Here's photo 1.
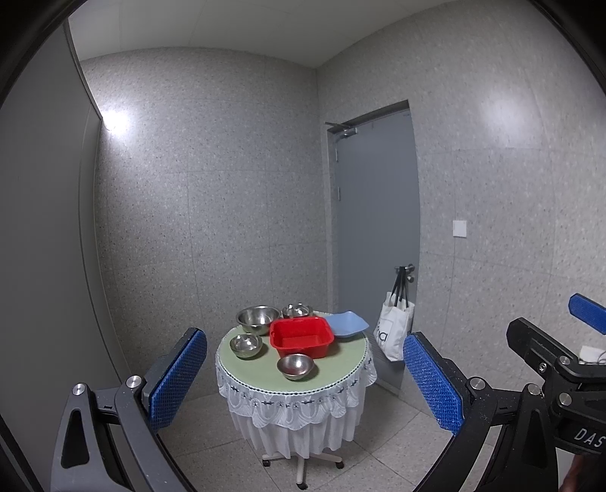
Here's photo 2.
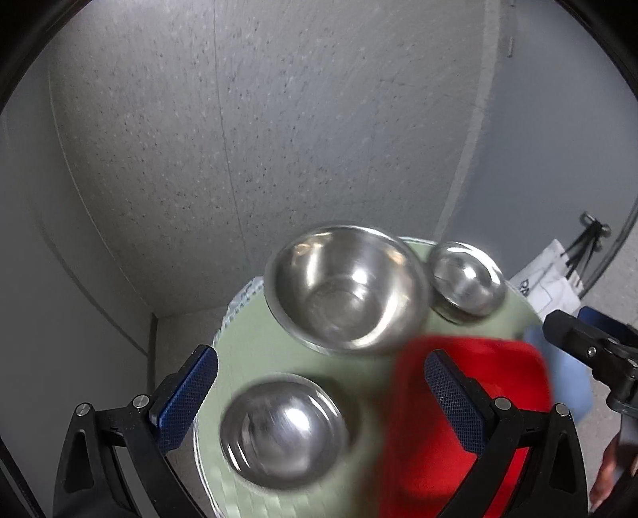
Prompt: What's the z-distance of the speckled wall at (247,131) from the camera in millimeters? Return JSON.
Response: {"value_mm": 670}

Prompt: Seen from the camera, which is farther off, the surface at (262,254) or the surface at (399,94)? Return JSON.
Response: {"value": "surface at (262,254)"}

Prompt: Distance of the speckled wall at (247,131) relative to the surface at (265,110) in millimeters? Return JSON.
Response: {"value_mm": 91}

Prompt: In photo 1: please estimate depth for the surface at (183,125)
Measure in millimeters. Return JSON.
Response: {"value_mm": 1397}

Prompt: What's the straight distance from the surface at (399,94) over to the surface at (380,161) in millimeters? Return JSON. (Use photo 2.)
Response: {"value_mm": 248}

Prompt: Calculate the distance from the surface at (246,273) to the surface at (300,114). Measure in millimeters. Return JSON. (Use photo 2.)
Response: {"value_mm": 717}

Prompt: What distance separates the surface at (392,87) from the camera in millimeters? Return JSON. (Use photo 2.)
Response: {"value_mm": 585}

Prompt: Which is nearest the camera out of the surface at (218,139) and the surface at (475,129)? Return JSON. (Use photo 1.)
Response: {"value": "surface at (475,129)"}

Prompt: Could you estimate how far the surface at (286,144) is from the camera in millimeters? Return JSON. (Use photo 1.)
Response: {"value_mm": 1720}

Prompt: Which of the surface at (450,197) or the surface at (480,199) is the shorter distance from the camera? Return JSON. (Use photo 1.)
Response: {"value": "surface at (480,199)"}

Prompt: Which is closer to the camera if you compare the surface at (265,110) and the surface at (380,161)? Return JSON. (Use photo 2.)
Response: {"value": "surface at (265,110)"}

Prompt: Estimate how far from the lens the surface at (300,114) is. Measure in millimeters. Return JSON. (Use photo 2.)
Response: {"value_mm": 647}

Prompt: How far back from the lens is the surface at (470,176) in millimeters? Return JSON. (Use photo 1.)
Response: {"value_mm": 809}

